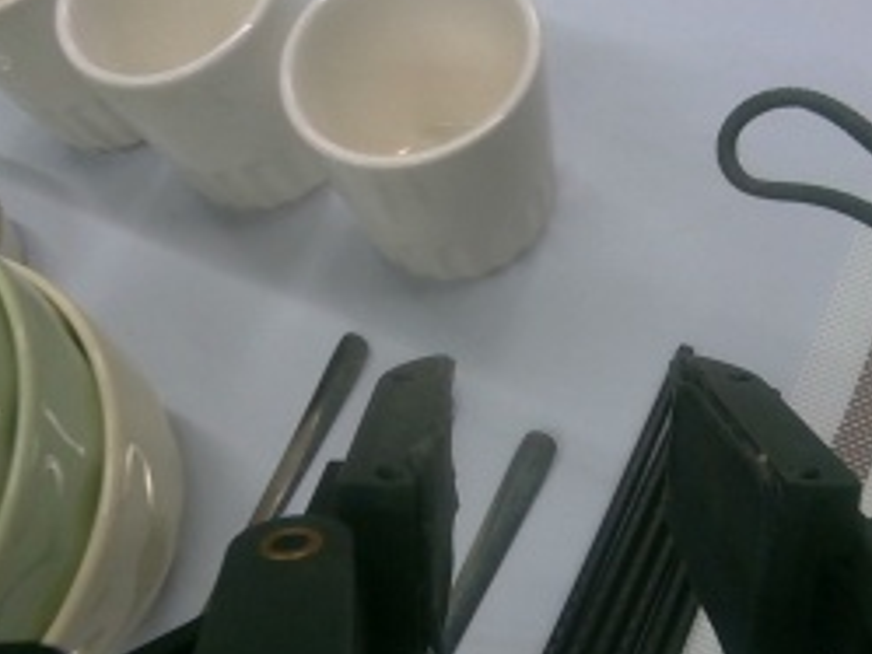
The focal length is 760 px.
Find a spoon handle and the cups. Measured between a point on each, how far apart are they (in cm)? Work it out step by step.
Spoon handle: at (495, 522), depth: about 20.6 cm
Cups: at (411, 110), depth: about 22.7 cm
Gap in the image plane: about 12.2 cm
Depth gap = 22.7 - 20.6 = 2.1 cm
Total distance = sqrt(gap in the image plane^2 + depth gap^2) = sqrt(12.2^2 + 2.1^2) = 12.4 cm
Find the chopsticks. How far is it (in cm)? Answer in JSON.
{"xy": [607, 641], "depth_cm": 19.1}
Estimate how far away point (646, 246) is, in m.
0.23
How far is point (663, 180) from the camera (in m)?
0.23
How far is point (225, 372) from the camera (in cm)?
23.5
